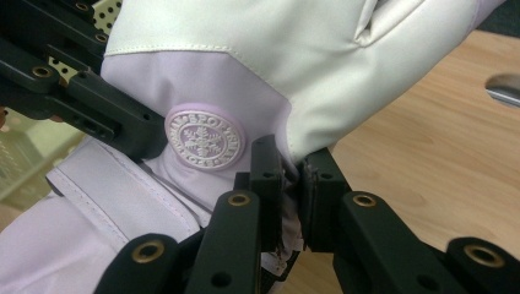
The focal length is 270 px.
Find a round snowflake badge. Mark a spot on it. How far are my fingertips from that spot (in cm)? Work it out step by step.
Where the fingertips would meet: pixel (280, 162), depth ~ 11.2 cm
Round snowflake badge: pixel (205, 136), depth ~ 9.2 cm
Ahead = object depth - fingertip depth = 9.2 - 11.2 = -2.0 cm
Right of the fingertips ~ -2.7 cm
Down from the fingertips ~ -1.0 cm
Distance = sqrt(ahead**2 + right**2 + down**2) = sqrt((-2.0)**2 + (-2.7)**2 + (-1.0)**2) = 3.5 cm
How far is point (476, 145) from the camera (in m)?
0.245
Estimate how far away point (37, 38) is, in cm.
11.7
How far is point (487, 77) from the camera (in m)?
0.286
